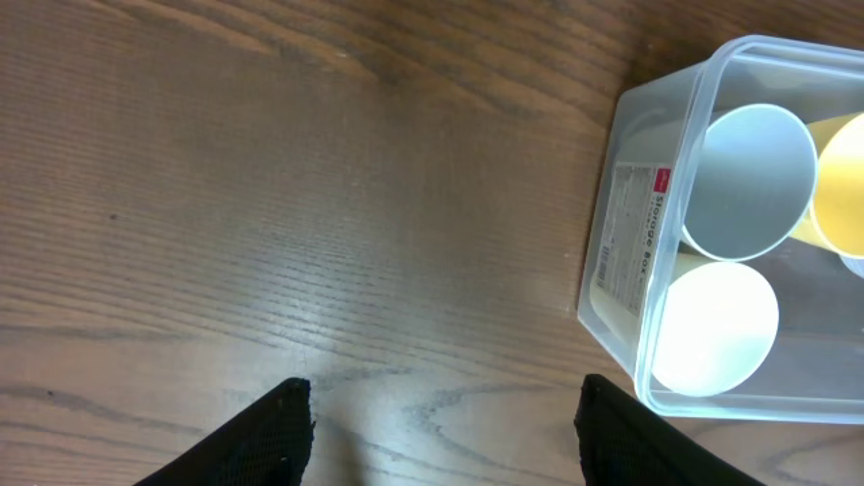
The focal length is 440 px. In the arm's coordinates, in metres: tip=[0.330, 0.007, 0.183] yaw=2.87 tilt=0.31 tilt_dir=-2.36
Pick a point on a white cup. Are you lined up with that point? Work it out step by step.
White cup: at (721, 312)
Spot straight below the gripper: (387, 240)
Gap right in the picture: about 0.168 m
Gap up in the picture: about -0.025 m
Picture right, in the arm's axes = (cos(yaw), sin(yaw)) = (cos(2.87), sin(2.87)) = (-0.963, 0.268)
Picture up, in the arm's axes = (-sin(yaw), cos(yaw)) = (-0.268, -0.963)
Move = gap right * picture right + gap up * picture up = 0.168 * (-0.963, 0.268) + (-0.025) * (-0.268, -0.963) = (-0.155, 0.069) m
Goal = tip + move = (0.330, 0.007) + (-0.155, 0.069) = (0.175, 0.076) m
Length of the move = sqrt((-0.155)^2 + 0.069^2) = 0.170 m
Lined up (within 0.02 m)? 0.170 >= 0.02, so no
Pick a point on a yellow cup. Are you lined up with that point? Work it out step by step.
Yellow cup: at (829, 228)
Spot straight below the gripper: (387, 240)
Gap right in the picture: about 0.228 m
Gap up in the picture: about 0.018 m
Picture right, in the arm's axes = (cos(yaw), sin(yaw)) = (cos(2.87), sin(2.87)) = (-0.963, 0.268)
Picture up, in the arm's axes = (-sin(yaw), cos(yaw)) = (-0.268, -0.963)
Move = gap right * picture right + gap up * picture up = 0.228 * (-0.963, 0.268) + 0.018 * (-0.268, -0.963) = (-0.224, 0.044) m
Goal = tip + move = (0.330, 0.007) + (-0.224, 0.044) = (0.106, 0.051) m
Length of the move = sqrt((-0.224)^2 + 0.044^2) = 0.228 m
Lined up (within 0.02 m)? 0.228 >= 0.02, so no
